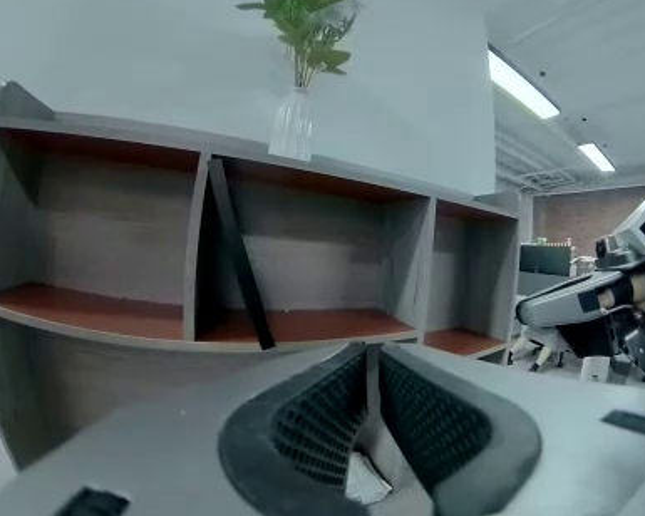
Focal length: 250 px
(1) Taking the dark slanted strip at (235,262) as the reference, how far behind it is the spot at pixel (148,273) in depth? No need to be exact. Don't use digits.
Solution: Four inches.
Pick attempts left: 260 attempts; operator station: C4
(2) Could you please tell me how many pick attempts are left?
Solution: There are 260 attempts left.
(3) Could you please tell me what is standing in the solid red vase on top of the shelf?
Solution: The vase is actually clear rather than solid red, and it holds a leafy green plant.
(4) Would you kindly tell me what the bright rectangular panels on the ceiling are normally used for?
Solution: They are normally used to light up the room.
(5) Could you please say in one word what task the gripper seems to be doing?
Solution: Grasping
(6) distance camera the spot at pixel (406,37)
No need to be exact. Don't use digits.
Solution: Seventeen inches.
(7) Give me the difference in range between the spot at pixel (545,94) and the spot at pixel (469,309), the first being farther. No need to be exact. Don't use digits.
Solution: Twenty-seven inches.
